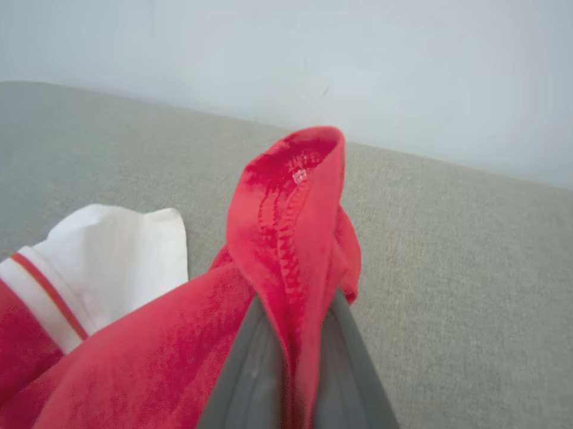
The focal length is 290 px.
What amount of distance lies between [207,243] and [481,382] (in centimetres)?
19.6

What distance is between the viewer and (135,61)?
0.529 meters

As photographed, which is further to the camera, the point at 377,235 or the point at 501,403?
the point at 377,235

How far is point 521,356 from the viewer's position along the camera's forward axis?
15.2cm

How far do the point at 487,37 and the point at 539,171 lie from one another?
0.684ft

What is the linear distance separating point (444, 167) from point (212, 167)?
0.248 m

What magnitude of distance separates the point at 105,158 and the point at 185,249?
163mm

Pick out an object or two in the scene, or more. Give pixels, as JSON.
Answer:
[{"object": "tiny tag", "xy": [298, 176]}]

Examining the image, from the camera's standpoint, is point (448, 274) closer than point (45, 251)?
No

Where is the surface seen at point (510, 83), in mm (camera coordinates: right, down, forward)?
(285, -169, 351)

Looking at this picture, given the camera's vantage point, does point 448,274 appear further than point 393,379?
Yes

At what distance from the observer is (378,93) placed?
0.419 m

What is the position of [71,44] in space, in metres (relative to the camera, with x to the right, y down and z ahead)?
(-0.381, -0.301, 0.552)

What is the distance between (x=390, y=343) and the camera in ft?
0.529

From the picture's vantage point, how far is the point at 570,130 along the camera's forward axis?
352 mm

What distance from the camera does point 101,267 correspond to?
0.568 ft

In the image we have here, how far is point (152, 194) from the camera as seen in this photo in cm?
26.1

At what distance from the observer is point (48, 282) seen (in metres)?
0.148
